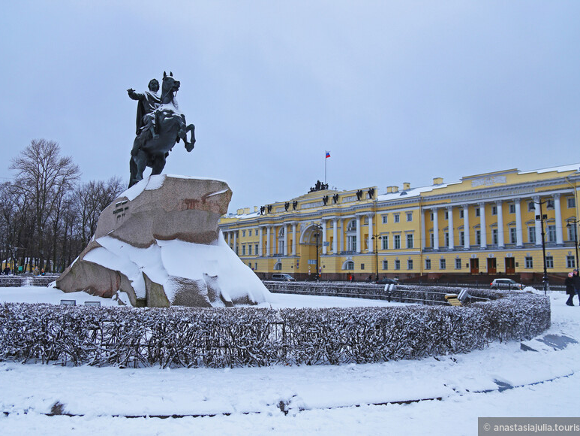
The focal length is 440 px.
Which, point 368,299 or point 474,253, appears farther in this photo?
point 474,253

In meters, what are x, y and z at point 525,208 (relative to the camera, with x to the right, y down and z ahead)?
(29.14, -1.16, 54.68)

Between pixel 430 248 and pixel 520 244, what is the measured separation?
1201cm

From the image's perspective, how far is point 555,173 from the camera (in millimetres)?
51278

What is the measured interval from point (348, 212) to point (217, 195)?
191 feet

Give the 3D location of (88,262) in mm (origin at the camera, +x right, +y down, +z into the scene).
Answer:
(-6725, 1494, 14486)

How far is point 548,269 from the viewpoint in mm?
51418

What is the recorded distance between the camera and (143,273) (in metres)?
11.7

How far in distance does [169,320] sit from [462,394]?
14.2 ft

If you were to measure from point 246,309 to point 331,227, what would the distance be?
65.1 meters

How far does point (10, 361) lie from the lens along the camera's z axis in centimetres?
686

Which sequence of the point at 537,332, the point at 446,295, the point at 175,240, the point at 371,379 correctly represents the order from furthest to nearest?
the point at 446,295 → the point at 175,240 → the point at 537,332 → the point at 371,379

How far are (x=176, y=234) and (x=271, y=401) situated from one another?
8500 mm

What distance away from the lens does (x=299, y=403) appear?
525 cm

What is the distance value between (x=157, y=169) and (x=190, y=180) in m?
4.48

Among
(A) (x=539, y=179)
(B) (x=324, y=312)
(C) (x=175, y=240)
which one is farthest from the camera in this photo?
(A) (x=539, y=179)

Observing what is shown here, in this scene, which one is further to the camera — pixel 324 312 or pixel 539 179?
pixel 539 179

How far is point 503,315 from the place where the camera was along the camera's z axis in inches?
362

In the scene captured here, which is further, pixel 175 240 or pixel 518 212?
pixel 518 212

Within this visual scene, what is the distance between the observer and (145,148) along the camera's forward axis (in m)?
16.2

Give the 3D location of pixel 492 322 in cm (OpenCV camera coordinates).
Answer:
(410, 211, 894)

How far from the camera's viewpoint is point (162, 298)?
36.6 ft

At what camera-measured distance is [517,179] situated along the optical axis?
179 feet
